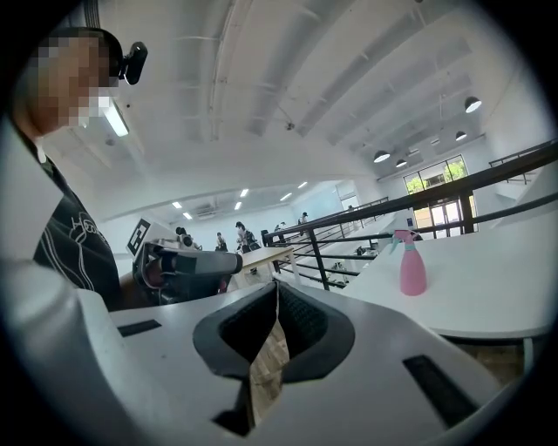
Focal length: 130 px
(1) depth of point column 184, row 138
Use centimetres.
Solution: Estimated at 246.6 cm.
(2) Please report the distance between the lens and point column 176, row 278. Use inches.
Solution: Around 5.7 in.
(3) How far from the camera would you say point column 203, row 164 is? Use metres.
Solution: About 2.737 m from the camera.
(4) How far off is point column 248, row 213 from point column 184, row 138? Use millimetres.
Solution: Best guess: 4878 mm.
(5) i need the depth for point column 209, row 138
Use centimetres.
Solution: Its depth is about 262.3 cm.
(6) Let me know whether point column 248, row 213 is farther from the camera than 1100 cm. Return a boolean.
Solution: false
